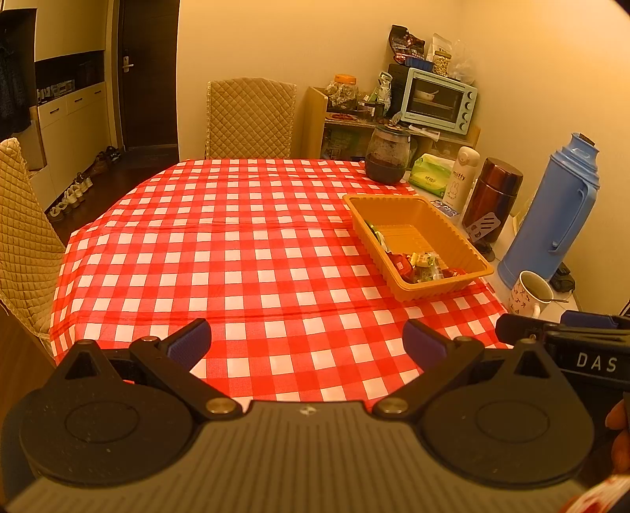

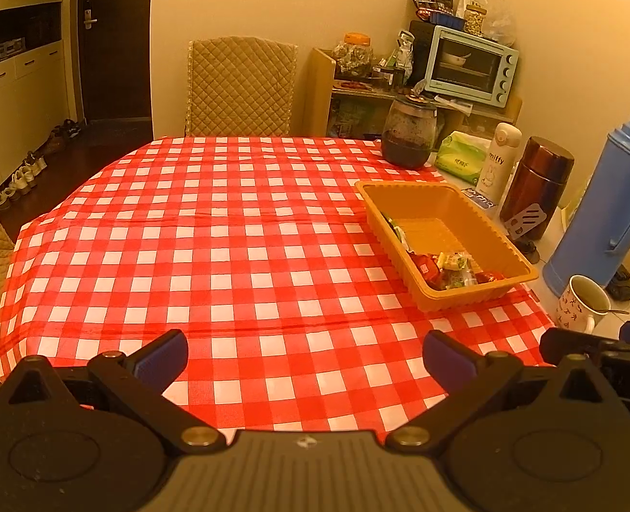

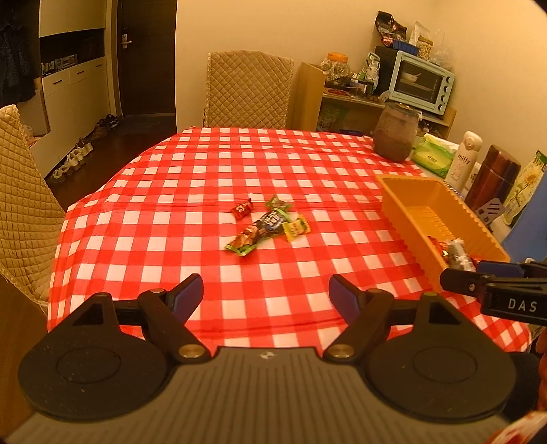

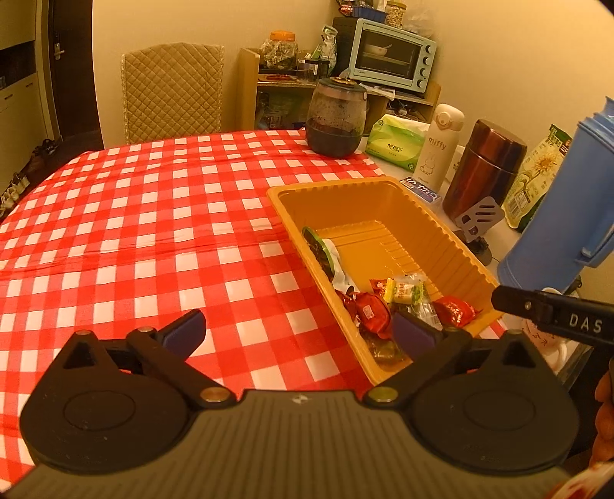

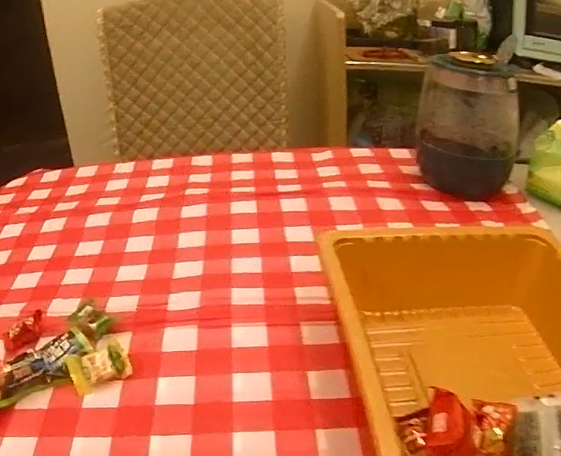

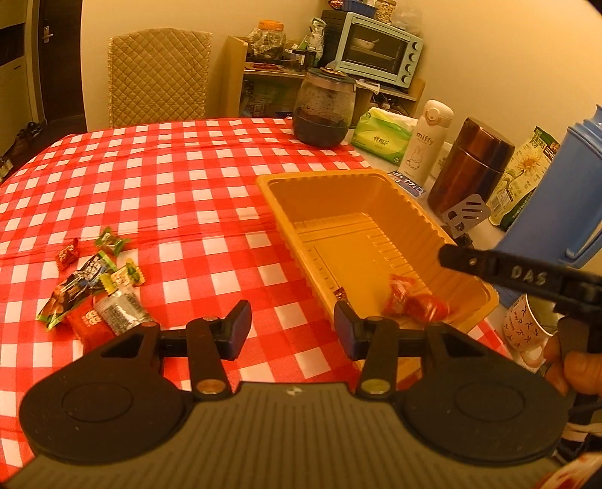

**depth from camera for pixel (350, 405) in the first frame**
roughly 6.0 centimeters

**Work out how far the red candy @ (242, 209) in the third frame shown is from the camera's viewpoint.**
roughly 41.4 centimeters

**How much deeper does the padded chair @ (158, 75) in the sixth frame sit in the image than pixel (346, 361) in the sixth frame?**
roughly 63.3 centimeters

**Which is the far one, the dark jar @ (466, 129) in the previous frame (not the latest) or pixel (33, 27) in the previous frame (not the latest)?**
pixel (33, 27) in the previous frame (not the latest)

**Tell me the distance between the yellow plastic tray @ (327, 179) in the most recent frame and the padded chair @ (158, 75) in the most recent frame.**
roughly 95.7 centimeters

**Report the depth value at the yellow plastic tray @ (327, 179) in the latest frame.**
roughly 37.3 centimeters

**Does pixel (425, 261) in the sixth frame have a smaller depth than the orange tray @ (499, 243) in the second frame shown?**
yes

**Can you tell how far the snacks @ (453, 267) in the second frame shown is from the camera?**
roughly 50.6 centimeters

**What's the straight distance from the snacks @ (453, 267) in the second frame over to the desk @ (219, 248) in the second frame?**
roughly 34.5 centimeters

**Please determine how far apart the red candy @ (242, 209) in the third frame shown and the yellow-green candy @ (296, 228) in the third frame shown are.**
roughly 9.4 centimeters

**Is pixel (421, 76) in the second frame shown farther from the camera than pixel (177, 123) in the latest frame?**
yes

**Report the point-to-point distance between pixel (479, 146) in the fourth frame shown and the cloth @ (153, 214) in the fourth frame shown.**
roughly 54.0 centimeters

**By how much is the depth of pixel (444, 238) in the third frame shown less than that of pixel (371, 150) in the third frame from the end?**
19.6 centimeters

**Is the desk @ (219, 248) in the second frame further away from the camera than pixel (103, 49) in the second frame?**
no

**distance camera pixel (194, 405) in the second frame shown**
roughly 32.3 centimeters

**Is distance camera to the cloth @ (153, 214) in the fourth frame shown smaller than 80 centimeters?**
yes

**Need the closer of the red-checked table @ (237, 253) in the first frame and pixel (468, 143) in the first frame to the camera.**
the red-checked table @ (237, 253) in the first frame

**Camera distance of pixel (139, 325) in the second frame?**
roughly 38.7 centimeters

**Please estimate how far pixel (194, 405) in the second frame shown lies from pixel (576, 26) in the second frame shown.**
roughly 158.9 centimeters

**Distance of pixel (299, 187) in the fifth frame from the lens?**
roughly 66.5 centimeters

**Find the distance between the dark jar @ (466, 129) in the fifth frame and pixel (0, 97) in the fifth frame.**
roughly 309.8 centimeters

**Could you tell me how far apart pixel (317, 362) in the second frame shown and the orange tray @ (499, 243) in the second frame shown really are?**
roughly 35.0 centimeters

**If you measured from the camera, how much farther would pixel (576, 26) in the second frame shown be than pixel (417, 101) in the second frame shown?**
roughly 12.6 centimeters

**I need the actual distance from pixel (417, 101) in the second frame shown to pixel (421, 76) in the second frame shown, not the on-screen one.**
roughly 73.2 centimeters

